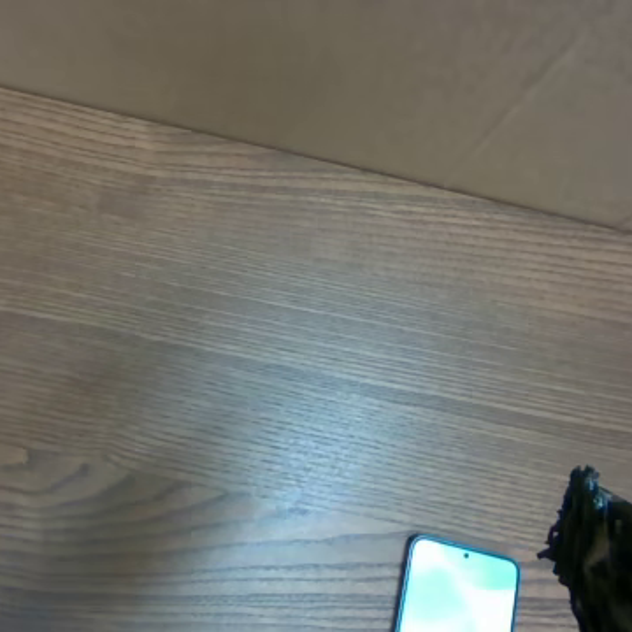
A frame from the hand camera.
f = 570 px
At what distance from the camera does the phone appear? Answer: roughly 37.2 centimeters
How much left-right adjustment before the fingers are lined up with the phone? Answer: right by 13.9 centimeters
